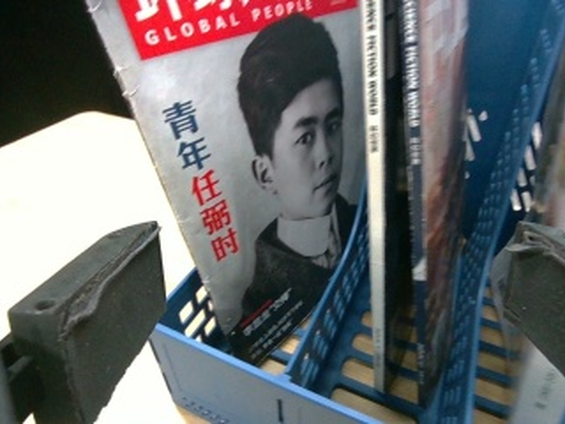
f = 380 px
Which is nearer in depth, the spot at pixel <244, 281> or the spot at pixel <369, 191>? The spot at pixel <369, 191> sits closer.
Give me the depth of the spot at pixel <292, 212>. Roughly 275 mm from the viewpoint.
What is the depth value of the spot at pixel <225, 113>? The spot at pixel <225, 113> sits about 219 mm away.
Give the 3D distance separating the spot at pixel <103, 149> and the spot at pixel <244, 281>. About 414 mm, straight-line.
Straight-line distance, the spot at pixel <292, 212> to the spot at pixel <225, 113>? Around 88 mm.
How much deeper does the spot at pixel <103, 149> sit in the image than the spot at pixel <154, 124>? The spot at pixel <103, 149> is 372 mm farther back.
